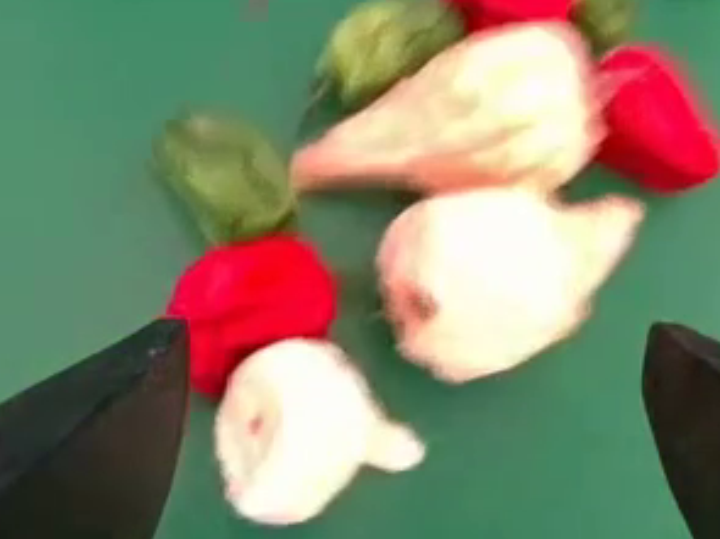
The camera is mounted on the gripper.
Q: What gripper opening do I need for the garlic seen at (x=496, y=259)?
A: 3.5 centimetres.
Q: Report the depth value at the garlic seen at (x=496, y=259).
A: 15.8 centimetres.
